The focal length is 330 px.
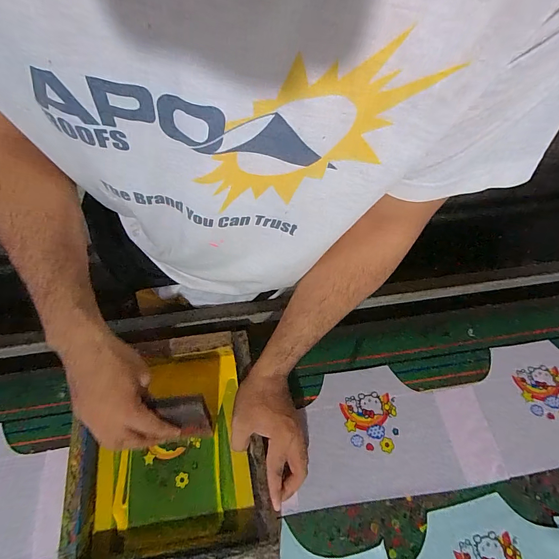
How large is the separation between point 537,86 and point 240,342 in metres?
0.41

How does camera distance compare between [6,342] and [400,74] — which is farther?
[6,342]

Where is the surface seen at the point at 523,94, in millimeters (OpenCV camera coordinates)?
(149, -114, 211)

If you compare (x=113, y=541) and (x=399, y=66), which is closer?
(x=399, y=66)

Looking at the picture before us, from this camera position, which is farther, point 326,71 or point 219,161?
point 219,161

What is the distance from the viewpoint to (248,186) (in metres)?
0.27

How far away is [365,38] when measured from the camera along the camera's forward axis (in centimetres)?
17.3

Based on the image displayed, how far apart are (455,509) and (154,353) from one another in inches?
17.54

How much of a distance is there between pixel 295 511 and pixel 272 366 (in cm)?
18.6

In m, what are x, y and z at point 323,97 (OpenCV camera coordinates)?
(0.026, -0.110, 0.201)

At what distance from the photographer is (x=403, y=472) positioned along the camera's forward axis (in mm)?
444

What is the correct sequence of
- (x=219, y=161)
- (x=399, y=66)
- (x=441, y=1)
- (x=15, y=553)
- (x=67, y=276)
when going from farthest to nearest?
(x=15, y=553), (x=67, y=276), (x=219, y=161), (x=399, y=66), (x=441, y=1)

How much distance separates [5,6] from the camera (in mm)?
166

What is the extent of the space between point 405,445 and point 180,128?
47.5 cm

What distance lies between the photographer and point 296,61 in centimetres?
18.6

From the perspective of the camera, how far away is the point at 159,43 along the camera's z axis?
0.17 m

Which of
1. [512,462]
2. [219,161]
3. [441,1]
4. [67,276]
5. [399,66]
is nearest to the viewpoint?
[441,1]

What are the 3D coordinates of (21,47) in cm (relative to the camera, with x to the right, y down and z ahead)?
(-15.1, -13.5, 18.6)

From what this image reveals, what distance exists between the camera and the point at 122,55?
0.18m

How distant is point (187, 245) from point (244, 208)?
10.1 centimetres

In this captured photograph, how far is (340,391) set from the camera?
1.621 feet

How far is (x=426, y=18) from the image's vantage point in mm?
165

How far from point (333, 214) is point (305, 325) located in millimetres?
160
